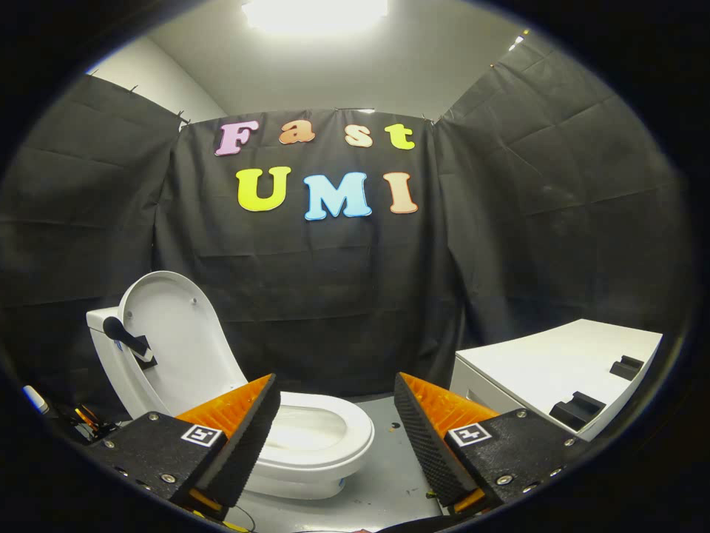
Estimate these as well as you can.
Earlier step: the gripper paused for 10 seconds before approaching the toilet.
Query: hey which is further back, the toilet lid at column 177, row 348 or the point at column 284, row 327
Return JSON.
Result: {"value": "point at column 284, row 327"}
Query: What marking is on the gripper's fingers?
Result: Each finger has a square black-and-white marker on it.
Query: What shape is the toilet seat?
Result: The toilet seat is oval.
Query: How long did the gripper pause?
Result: 10 seconds
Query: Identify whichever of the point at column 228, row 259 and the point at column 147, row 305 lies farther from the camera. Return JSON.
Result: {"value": "point at column 228, row 259"}
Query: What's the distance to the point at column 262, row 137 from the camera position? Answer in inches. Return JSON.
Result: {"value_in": 52}
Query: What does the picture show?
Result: A two-jawed gripper faces a white toilet with its lid up, beside a white cabinet, in a space hung with black cloth and colorful letters.
